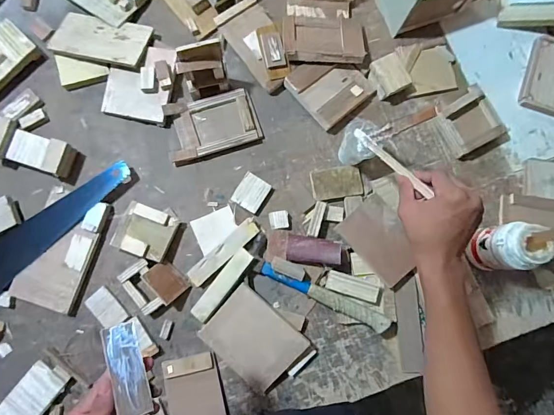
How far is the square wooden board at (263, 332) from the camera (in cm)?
65.0
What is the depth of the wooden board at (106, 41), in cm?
72.4
